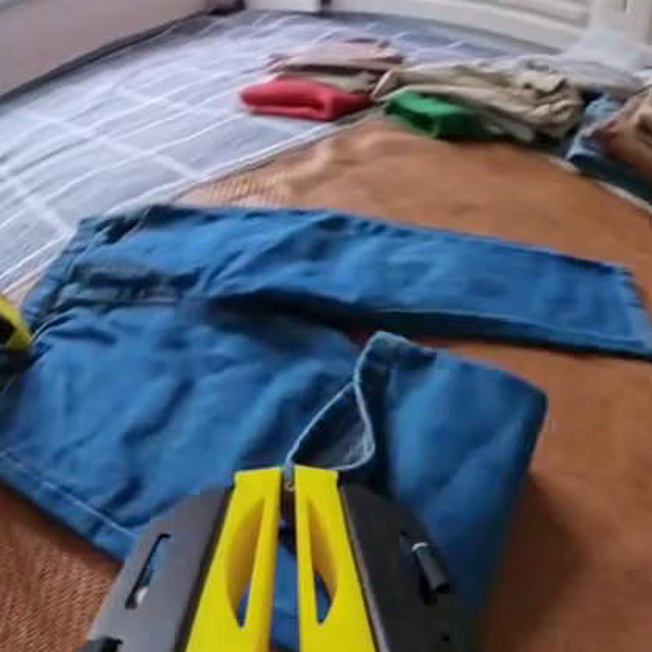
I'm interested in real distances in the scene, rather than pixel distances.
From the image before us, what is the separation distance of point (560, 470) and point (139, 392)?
1.029ft

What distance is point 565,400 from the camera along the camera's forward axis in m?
0.315

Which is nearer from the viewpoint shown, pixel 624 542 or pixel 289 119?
pixel 624 542

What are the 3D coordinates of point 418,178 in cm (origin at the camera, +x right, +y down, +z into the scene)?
(12.4, -20.4, 59.4)

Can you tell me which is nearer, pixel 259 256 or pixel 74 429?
pixel 74 429

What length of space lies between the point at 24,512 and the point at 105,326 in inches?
7.07

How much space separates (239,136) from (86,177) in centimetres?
26.0

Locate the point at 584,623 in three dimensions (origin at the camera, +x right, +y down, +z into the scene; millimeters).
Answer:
(158, 158, 188)

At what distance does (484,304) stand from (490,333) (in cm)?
3.0

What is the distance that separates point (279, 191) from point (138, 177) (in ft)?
0.796

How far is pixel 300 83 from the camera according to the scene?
788 mm

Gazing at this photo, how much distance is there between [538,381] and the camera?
330mm

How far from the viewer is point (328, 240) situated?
0.445 meters

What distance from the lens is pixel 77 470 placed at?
0.259m

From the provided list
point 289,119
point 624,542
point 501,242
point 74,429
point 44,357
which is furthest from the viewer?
point 289,119

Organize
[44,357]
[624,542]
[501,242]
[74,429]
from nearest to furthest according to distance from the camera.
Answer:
1. [624,542]
2. [74,429]
3. [44,357]
4. [501,242]

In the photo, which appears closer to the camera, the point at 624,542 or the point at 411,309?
the point at 624,542

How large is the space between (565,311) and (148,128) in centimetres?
81.5

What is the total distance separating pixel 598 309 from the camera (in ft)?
1.319

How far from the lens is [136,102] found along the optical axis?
1008 mm

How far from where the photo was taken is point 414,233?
47.9 centimetres

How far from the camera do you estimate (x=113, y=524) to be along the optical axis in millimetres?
228

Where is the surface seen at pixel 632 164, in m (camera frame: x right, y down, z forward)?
(0.444, -0.274, 0.566)
